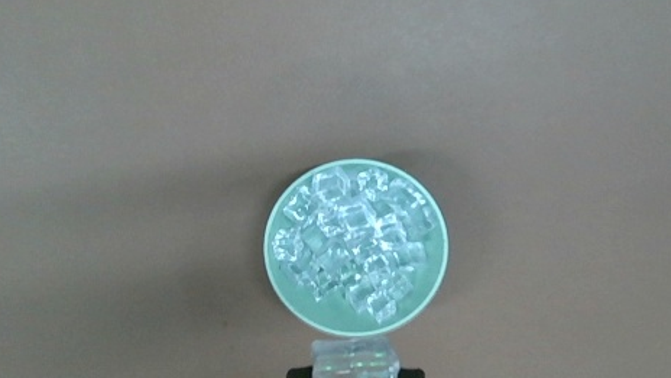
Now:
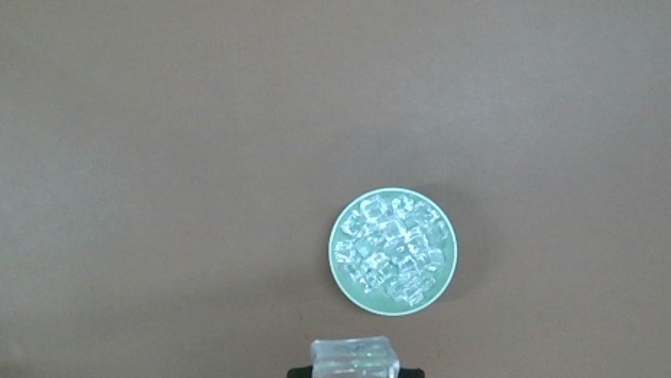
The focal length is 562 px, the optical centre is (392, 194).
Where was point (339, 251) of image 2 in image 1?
[279, 244]
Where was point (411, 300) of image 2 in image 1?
[379, 315]
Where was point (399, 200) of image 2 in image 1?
[368, 175]
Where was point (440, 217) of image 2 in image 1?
[424, 202]
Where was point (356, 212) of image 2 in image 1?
[306, 189]
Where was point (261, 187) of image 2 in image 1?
[169, 143]
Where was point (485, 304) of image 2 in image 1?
[474, 312]
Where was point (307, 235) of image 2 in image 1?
[235, 213]
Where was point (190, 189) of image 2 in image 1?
[63, 140]
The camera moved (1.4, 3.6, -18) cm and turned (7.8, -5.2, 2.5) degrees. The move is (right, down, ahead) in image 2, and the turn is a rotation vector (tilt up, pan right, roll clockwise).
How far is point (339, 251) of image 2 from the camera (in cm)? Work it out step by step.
In image 1: (279, 244)
Lens distortion: small
With the camera's turn undone = (279, 244) rotated by (-7.8, 5.2, -2.5) degrees = (333, 325)
Shift in y = 325 − 251 = 74 px
Pixels from centre = 325 − 194 = 131 px
Depth = (focal length × move down − pixels from centre × move ahead) ÷ shift = (562 × 3.6 − 131 × (-18)) ÷ 74 = (2023.2 − (-2358)) ÷ 74 = 4381.2 ÷ 74 = 59.2 cm
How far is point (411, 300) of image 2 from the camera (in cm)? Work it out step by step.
In image 1: (379, 315)
Lens distortion: small
With the camera's turn undone = (379, 315) rotated by (-7.8, 5.2, -2.5) degrees = (438, 398)
Shift in y = 398 − 300 = 98 px
Pixels from centre = 398 − 194 = 204 px
Depth = (focal length × move down − pixels from centre × move ahead) ÷ shift = (562 × 3.6 − 204 × (-18)) ÷ 98 = (2023.2 − (-3672)) ÷ 98 = 5695.2 ÷ 98 = 58.1 cm
